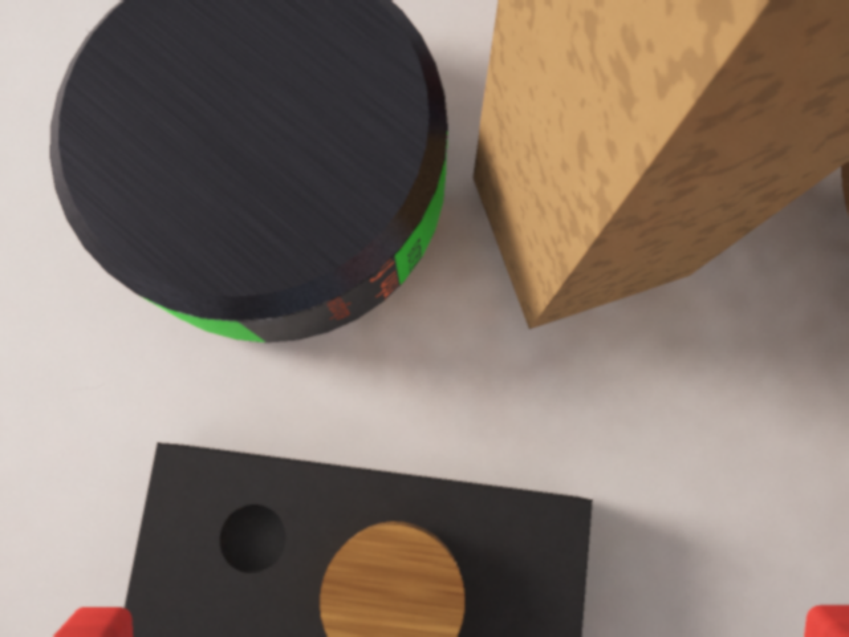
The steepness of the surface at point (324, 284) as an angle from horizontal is 45°.
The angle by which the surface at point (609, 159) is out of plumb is 0°.
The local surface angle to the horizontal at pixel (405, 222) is 45°.
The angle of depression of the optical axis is 79°.
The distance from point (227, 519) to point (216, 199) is 6.7 cm.
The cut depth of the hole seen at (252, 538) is 0.4 cm.
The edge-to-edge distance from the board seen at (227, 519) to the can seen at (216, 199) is 2.6 cm.
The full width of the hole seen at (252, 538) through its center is 1.4 cm.
